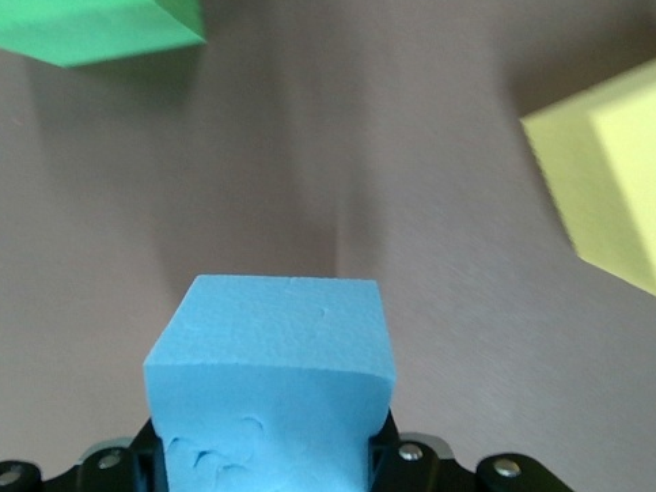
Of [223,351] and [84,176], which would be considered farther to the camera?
[84,176]

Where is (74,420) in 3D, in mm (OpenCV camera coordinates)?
(-113, 78, 234)

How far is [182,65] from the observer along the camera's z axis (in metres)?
0.203

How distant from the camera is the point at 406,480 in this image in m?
0.107

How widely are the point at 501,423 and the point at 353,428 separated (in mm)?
131

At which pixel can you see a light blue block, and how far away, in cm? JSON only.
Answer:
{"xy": [268, 396], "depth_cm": 12.1}

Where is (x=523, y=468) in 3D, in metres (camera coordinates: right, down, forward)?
(0.039, 0.045, 0.109)

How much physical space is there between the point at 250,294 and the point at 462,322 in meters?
0.103

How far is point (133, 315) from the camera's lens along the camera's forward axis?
0.735ft

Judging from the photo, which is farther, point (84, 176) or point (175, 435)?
point (84, 176)

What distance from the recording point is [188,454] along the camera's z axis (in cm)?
12.3

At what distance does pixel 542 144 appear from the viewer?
195 mm

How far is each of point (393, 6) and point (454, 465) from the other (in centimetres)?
16.1

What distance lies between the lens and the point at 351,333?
137 millimetres

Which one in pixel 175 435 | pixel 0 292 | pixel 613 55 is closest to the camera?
pixel 175 435

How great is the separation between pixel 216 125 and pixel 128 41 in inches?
1.77

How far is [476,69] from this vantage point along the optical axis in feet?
0.658

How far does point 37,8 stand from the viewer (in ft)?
0.460
